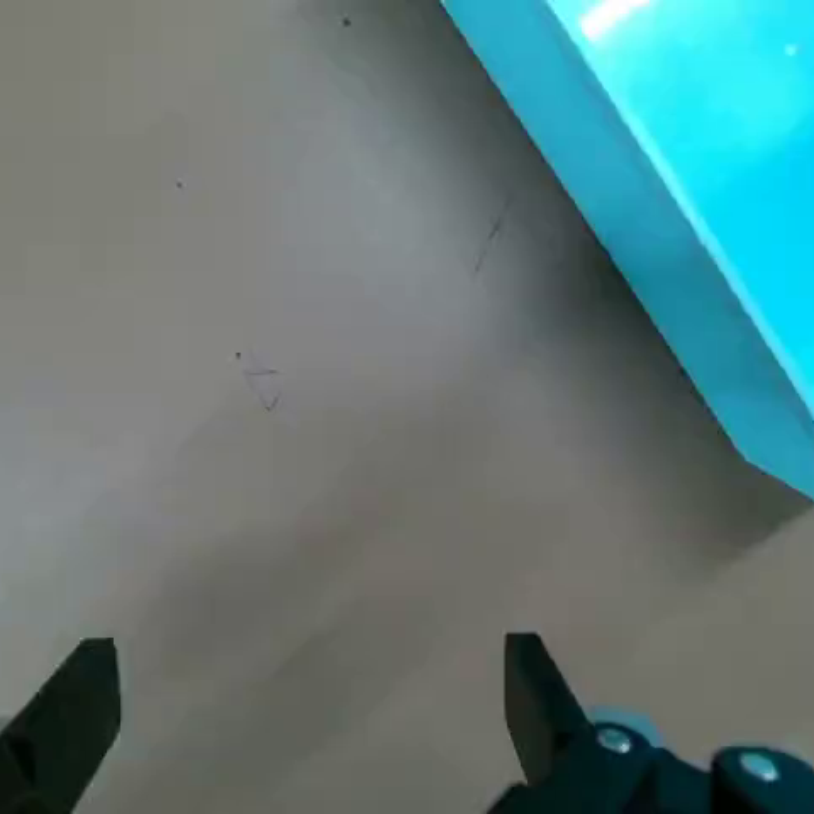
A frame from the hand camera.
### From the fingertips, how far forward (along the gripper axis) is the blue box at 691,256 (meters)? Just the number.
0.075

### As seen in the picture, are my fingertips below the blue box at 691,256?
yes

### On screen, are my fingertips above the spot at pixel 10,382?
no

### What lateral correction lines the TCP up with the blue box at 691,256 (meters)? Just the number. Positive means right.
0.121

